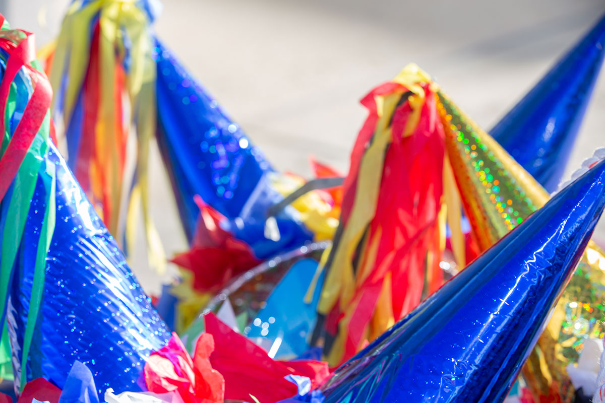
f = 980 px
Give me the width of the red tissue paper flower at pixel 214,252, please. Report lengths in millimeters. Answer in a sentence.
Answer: The width across the red tissue paper flower at pixel 214,252 works out to 90 mm.
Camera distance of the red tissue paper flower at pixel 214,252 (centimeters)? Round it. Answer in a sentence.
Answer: The distance from the camera to the red tissue paper flower at pixel 214,252 is 93 cm.
